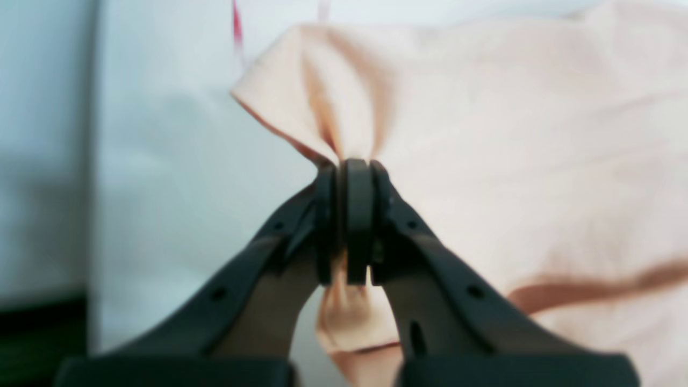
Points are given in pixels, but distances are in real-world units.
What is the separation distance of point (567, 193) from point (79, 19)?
0.57m

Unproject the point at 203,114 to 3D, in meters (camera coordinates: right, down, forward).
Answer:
(-0.151, -0.084, 0.300)

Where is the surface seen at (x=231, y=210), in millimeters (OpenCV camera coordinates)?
(-114, 14, 282)

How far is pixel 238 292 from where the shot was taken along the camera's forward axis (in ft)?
0.20

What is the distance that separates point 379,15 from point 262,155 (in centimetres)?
16.5

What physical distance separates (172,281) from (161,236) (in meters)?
0.05

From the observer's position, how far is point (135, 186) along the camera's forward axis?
315mm

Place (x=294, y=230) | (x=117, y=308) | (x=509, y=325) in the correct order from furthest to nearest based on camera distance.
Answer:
(x=117, y=308)
(x=294, y=230)
(x=509, y=325)

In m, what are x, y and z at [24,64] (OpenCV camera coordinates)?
(-0.390, -0.158, 0.340)

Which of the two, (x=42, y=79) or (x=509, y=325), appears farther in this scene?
(x=42, y=79)

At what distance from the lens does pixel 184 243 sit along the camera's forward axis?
0.29 meters

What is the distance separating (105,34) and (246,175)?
0.896 ft

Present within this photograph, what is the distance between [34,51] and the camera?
0.34 metres

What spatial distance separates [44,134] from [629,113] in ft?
1.97

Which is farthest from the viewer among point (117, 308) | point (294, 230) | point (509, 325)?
point (117, 308)

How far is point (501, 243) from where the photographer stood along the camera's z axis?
0.654 ft

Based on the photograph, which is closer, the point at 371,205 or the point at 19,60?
the point at 371,205

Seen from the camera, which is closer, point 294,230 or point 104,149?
point 294,230

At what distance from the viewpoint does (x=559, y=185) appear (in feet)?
0.64

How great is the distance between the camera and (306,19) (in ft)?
0.91

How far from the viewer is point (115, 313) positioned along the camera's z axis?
30.9 cm

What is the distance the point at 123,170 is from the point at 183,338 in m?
0.35

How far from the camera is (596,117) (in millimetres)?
193
